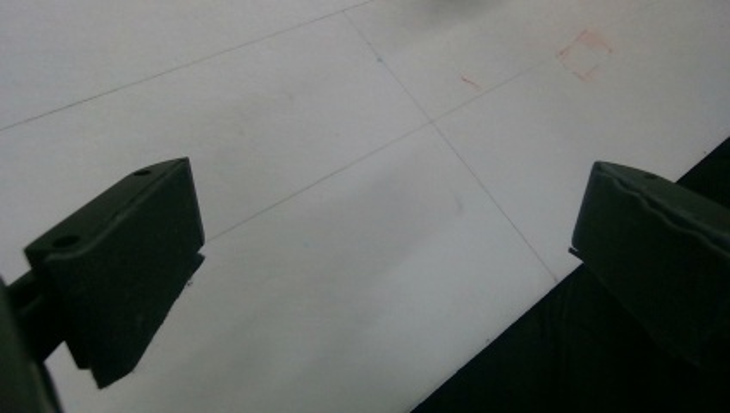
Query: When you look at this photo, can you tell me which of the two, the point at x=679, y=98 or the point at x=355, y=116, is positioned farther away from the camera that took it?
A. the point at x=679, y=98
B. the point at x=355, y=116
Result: A.
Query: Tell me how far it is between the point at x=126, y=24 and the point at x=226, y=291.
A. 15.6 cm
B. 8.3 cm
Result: A.
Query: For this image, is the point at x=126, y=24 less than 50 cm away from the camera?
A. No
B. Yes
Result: B.
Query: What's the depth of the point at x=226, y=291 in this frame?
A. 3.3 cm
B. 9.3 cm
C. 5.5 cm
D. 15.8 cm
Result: D.
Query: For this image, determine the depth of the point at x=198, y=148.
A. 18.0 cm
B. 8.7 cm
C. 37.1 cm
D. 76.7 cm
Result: A.
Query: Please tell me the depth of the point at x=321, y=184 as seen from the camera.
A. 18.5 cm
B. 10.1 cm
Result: A.
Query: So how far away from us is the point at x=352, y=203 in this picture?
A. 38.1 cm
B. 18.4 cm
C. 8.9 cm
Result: B.
